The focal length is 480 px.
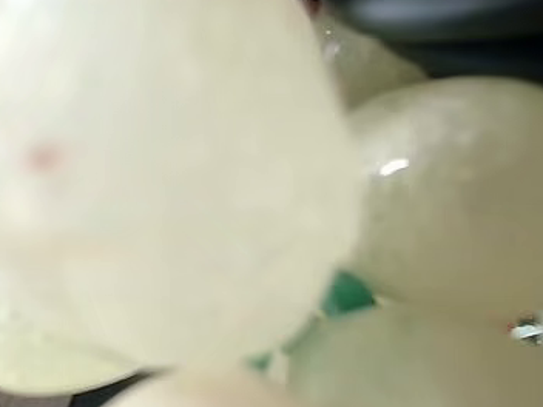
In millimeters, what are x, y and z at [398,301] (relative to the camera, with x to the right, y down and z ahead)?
(17, 14, 71)

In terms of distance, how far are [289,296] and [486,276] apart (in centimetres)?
2.4

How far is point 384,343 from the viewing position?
0.213 feet

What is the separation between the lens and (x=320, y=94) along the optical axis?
65 mm

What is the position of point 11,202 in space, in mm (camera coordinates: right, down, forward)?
(-32, 0, 55)

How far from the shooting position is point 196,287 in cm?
6.0

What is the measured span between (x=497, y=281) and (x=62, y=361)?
0.200 feet

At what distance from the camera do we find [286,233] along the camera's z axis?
6.2cm

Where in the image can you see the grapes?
(125, 100)

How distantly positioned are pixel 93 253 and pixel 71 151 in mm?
13

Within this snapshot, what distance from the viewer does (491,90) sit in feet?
0.22

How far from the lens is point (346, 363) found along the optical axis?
65mm

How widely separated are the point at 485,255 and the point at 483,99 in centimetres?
2.0

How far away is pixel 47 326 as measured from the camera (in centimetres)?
6.5

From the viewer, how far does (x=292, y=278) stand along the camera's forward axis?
6.5 centimetres
